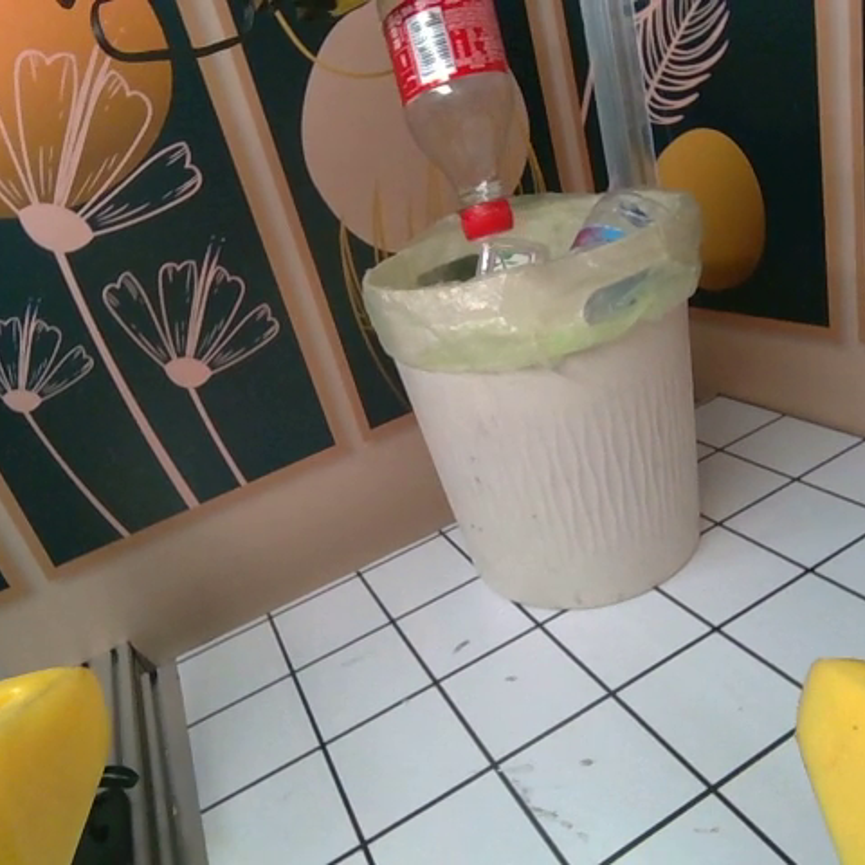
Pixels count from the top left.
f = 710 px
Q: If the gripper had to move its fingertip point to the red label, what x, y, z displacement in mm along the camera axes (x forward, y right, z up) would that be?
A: (279, 2, 245)
